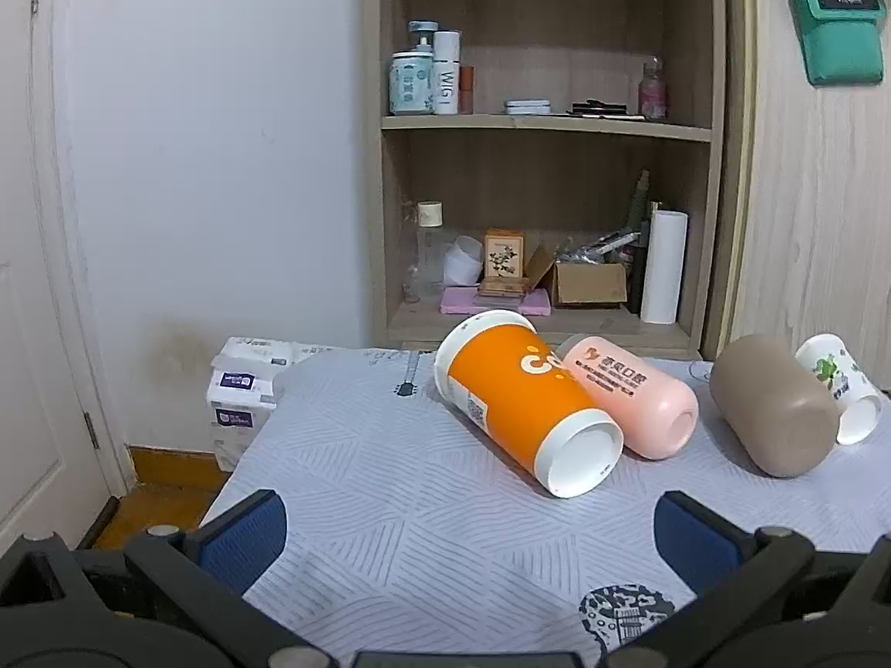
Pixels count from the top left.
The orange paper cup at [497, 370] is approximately 6.7 cm in width.
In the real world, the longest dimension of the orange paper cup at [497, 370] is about 15.3 cm.
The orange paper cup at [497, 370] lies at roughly 39.2 cm from the camera.
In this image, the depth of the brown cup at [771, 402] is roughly 35.5 cm.
